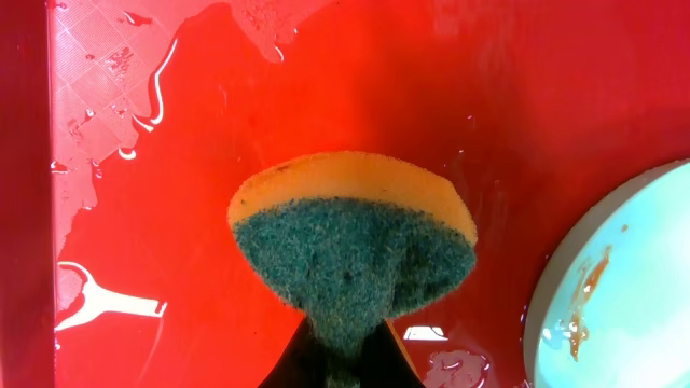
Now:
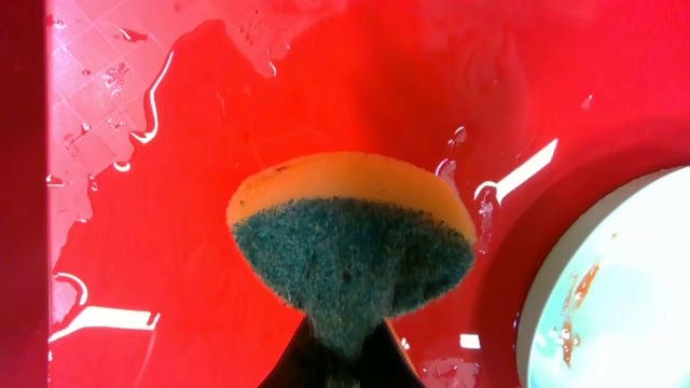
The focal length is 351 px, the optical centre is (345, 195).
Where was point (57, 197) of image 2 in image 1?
[62, 184]
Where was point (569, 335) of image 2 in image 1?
[577, 328]
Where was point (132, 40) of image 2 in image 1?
[136, 24]
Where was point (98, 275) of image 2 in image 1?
[103, 265]
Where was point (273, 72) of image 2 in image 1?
[280, 58]
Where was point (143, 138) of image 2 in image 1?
[148, 125]
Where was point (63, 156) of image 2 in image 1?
[67, 143]
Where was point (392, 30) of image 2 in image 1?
[402, 15]
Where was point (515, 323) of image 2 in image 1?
[522, 317]
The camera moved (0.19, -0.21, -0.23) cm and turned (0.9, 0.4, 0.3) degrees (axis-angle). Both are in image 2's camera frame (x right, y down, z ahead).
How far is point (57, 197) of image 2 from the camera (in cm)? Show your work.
Same point in image 1: (62, 184)
Lens distortion: small
With the camera's turn undone = (62, 184) rotated by (-0.9, -0.4, -0.3) degrees = (58, 191)
Shift in y = 191 − 197 = -6 px, too small to triangulate
Depth by eye ≈ 12.7 cm
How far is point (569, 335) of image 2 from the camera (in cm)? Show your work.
Same point in image 1: (577, 328)
Lens distortion: small
With the camera's turn undone = (577, 328) rotated by (-0.9, -0.4, -0.3) degrees = (576, 332)
Shift in x = 576 − 569 = 7 px, too small to triangulate
Depth by eye ≈ 19.4 cm
